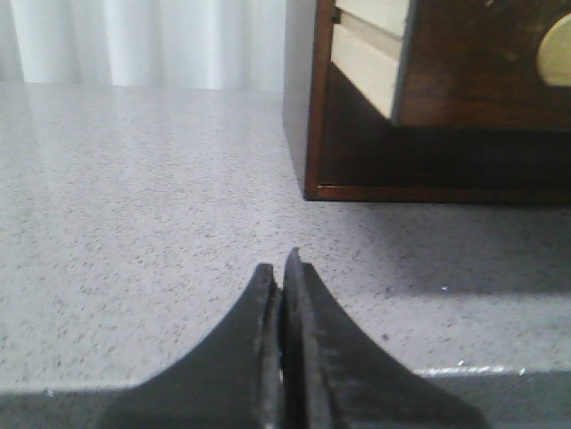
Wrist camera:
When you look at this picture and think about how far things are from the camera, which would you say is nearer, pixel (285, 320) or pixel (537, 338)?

pixel (285, 320)

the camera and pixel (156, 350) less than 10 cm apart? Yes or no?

No

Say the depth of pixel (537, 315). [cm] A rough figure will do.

25

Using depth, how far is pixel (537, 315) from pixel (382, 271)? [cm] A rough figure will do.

9

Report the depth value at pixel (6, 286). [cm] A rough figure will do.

25

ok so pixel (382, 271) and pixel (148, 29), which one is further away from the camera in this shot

pixel (148, 29)

